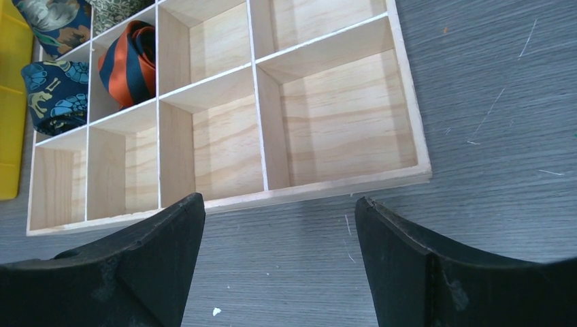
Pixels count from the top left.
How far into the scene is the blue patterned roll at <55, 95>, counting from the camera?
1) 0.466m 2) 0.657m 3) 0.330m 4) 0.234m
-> 3
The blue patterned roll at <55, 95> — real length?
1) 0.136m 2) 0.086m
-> 2
